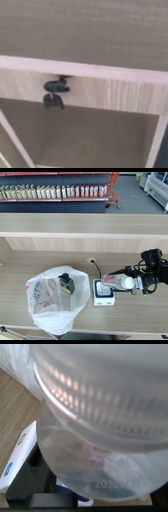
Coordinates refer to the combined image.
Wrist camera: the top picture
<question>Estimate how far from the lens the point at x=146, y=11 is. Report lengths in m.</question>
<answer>0.447 m</answer>
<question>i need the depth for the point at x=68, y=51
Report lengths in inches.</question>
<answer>16.7 in</answer>
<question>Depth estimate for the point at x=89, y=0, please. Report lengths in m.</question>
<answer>0.457 m</answer>
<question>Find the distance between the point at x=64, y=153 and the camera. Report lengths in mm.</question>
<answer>985 mm</answer>
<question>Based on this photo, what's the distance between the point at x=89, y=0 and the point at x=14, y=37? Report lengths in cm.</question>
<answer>10.1 cm</answer>
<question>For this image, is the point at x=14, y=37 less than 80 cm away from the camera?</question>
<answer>yes</answer>
